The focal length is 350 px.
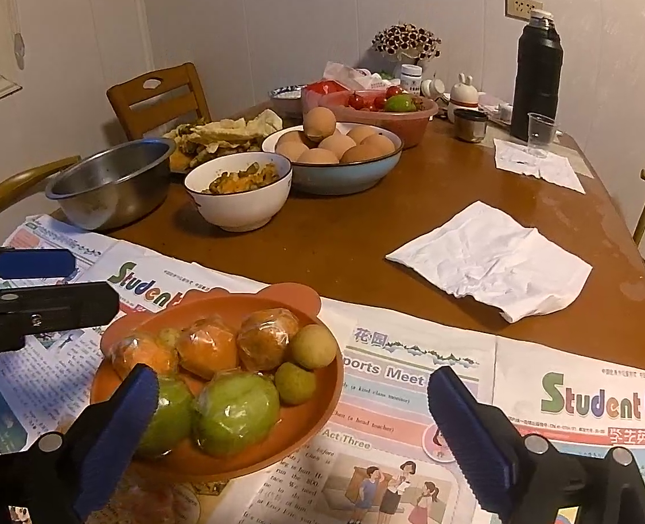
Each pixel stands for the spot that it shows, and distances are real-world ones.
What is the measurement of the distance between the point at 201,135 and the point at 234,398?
1.451 ft

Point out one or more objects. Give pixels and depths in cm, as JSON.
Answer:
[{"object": "orange bowl", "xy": [323, 412], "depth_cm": 17.1}]

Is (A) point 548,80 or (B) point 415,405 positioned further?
(A) point 548,80

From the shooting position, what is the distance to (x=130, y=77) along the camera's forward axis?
1.10 metres

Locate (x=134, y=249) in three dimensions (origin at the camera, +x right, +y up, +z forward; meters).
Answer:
(-0.195, 0.015, 0.330)

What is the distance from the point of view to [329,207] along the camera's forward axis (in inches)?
15.83

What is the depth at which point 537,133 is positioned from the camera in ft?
1.82

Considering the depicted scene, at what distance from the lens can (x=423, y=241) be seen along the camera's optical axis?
337mm

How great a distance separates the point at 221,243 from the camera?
35.1 centimetres

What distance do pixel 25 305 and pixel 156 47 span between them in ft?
4.85

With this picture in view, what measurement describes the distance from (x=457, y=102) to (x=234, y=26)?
0.85 metres

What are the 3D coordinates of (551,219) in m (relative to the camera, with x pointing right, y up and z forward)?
(0.294, 0.056, 0.379)

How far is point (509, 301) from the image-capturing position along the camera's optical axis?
0.24m

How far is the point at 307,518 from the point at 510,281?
243 millimetres

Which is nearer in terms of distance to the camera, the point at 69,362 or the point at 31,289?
the point at 31,289

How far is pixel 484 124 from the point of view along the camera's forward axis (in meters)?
0.58

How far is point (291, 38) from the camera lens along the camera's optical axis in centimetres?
100.5

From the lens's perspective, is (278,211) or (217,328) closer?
(217,328)
